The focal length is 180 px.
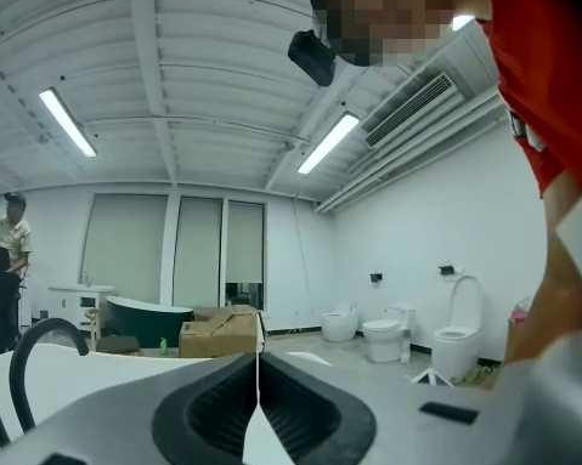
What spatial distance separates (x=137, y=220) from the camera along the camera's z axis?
2.71m

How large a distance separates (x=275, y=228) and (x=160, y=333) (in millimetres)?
2797

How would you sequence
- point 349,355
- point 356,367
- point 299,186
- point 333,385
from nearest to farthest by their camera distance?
point 333,385, point 356,367, point 349,355, point 299,186

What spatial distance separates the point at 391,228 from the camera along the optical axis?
3.00 m

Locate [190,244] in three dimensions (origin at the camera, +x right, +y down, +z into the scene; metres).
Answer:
(-1.805, 0.184, 2.972)

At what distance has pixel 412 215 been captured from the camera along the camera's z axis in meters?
2.68

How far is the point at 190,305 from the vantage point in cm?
266.0

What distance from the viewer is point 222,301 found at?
287.2cm

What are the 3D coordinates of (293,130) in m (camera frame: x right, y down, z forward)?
(0.072, -1.448, 2.514)

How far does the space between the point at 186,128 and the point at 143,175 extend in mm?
1467

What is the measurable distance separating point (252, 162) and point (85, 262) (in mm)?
3607

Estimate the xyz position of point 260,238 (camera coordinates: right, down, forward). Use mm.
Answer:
(-600, 116, 3623)

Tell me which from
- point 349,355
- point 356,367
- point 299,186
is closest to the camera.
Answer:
point 356,367

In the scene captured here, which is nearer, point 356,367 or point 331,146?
point 356,367

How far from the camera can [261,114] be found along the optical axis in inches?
86.27

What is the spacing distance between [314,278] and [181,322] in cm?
270.6

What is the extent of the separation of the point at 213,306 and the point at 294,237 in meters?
2.16

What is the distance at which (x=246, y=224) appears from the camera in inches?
141.03

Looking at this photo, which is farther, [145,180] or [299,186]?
[299,186]

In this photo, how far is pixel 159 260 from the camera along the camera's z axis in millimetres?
2698

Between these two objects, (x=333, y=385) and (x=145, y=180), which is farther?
(x=145, y=180)

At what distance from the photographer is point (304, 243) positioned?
13.086 feet

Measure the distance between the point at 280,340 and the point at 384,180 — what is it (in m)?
3.35
